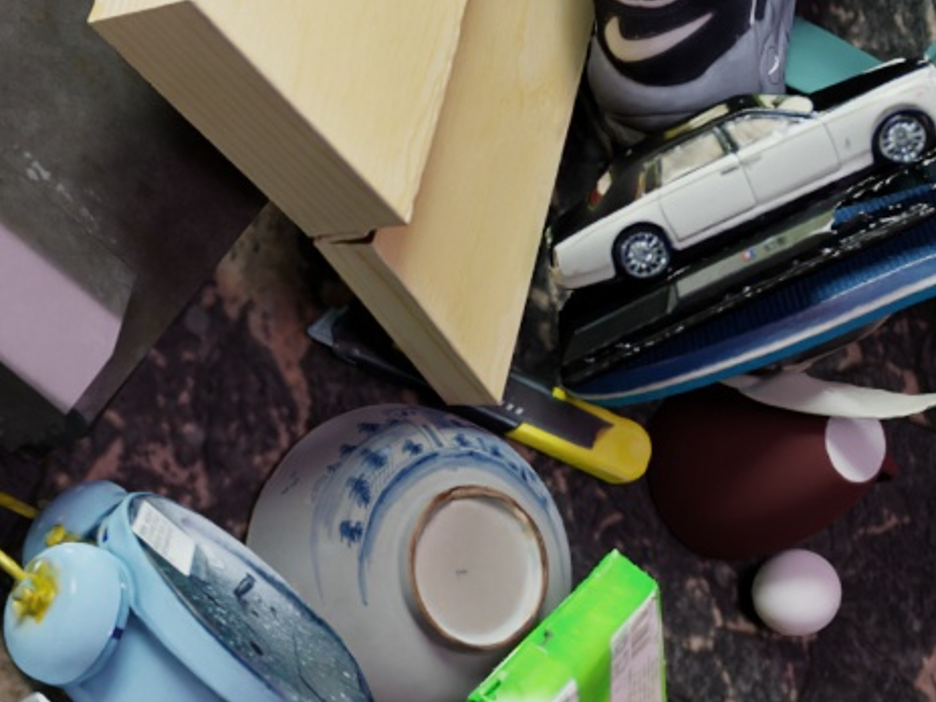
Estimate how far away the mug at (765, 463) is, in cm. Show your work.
Opposite edges: (645, 473), (883, 473)
Real size ≈ 10.7 cm
Size in the image = 883 − 645 = 238 px
Focal length ≈ 1850 px
Distance from the camera = focal length × real size / size in the image = 1850 × 10.7 / 238 = 83.2 cm
